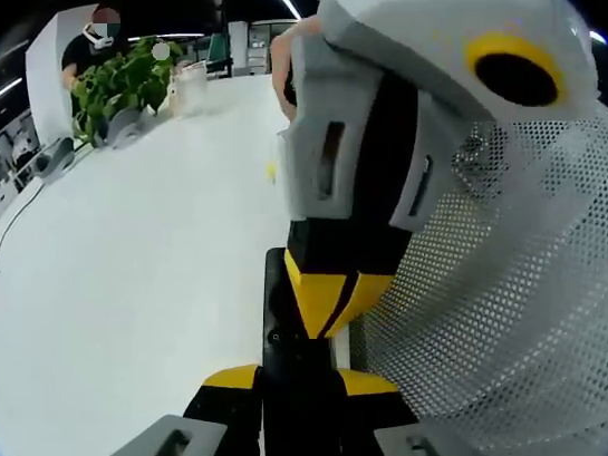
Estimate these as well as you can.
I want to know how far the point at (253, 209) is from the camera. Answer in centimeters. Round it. 23 cm or so.
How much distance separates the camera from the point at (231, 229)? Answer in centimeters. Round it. Roughly 21 cm from the viewpoint.
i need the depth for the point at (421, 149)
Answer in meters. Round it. Maybe 0.08 m.
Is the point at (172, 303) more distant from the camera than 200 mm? No
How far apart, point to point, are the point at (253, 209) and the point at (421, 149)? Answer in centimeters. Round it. Best guess: 17 cm.
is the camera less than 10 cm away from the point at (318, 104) Yes
